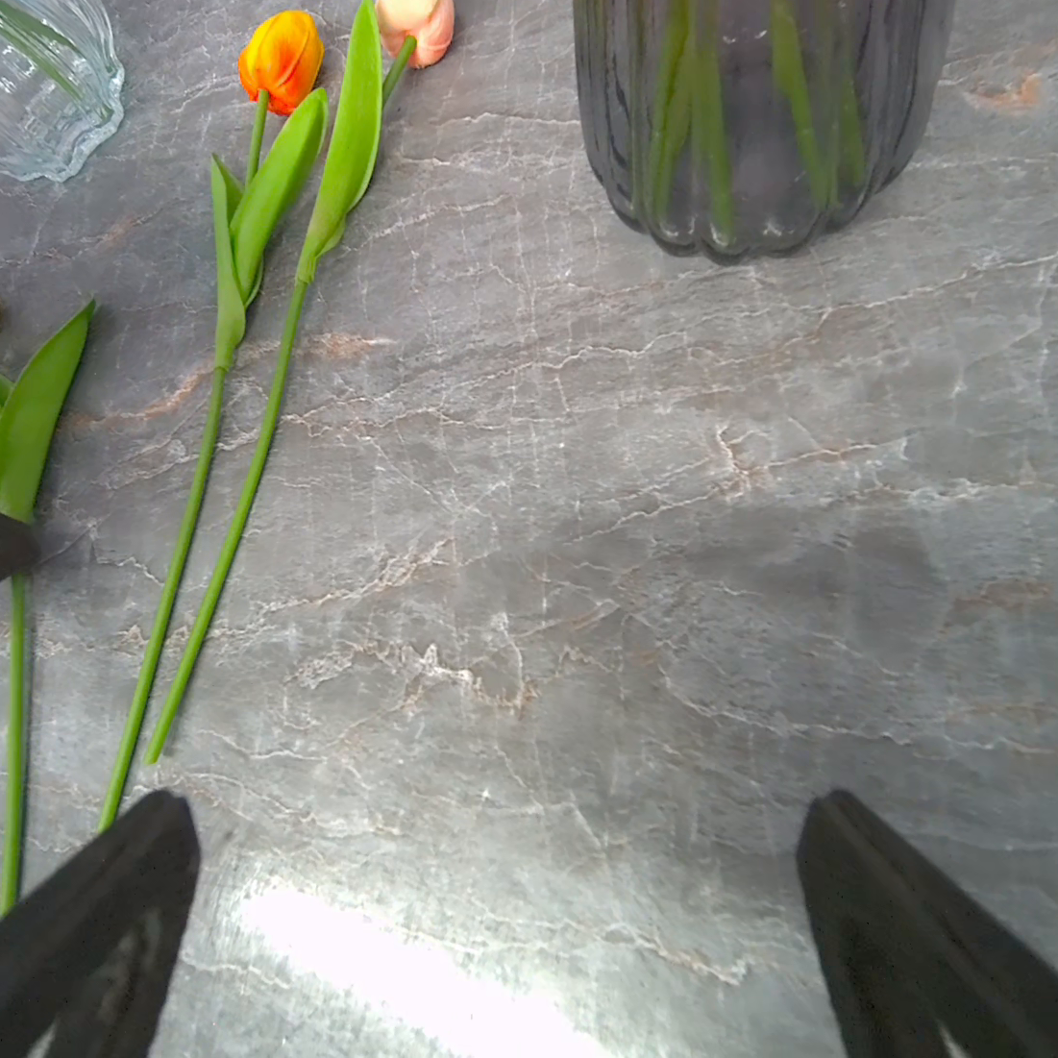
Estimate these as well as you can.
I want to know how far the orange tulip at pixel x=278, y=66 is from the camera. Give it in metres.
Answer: approx. 0.293 m
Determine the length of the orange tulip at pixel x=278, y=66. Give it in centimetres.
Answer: approx. 4.3 cm
